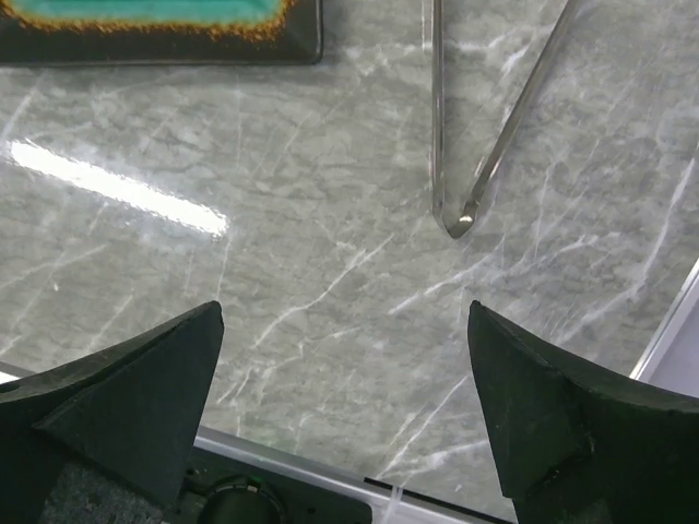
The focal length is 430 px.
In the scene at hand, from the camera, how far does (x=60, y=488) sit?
72mm

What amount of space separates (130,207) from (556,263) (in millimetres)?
297

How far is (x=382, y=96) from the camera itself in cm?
27.3

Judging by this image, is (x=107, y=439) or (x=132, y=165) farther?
(x=132, y=165)

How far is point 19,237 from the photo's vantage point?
29.6 centimetres

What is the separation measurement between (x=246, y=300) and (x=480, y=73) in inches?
8.58

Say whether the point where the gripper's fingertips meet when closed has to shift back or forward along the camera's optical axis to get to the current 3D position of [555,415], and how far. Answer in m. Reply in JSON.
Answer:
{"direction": "back", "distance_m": 0.067}

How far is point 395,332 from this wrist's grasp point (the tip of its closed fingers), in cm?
17.1

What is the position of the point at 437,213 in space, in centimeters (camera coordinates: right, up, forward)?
(5.4, 3.2, 29.2)

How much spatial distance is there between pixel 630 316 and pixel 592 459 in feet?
0.953

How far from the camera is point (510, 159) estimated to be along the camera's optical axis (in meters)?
0.283

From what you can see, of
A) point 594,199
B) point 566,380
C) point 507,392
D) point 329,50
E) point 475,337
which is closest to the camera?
point 566,380

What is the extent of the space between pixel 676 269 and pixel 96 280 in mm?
412

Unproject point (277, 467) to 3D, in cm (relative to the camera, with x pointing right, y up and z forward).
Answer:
(-6.4, -16.6, 34.2)

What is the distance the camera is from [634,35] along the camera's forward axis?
10.39 inches

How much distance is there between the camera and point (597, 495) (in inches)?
2.73

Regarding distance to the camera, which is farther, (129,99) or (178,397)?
(129,99)

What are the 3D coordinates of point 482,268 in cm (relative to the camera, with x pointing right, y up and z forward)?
(8.7, -0.6, 30.1)

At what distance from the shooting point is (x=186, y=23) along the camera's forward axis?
247mm

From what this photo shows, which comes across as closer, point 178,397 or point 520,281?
point 178,397

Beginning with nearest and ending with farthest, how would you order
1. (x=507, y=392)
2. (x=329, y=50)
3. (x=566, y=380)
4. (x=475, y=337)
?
(x=566, y=380) < (x=507, y=392) < (x=475, y=337) < (x=329, y=50)

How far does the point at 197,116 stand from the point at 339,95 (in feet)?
0.304

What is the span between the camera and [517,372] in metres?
0.102

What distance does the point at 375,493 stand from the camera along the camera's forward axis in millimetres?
348

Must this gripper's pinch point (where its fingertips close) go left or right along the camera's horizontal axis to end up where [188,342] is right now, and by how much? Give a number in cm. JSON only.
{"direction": "left", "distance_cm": 4.2}

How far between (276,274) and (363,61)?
0.496 ft

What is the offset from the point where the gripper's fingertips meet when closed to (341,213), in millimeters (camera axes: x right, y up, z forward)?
(-6, 50, 143)
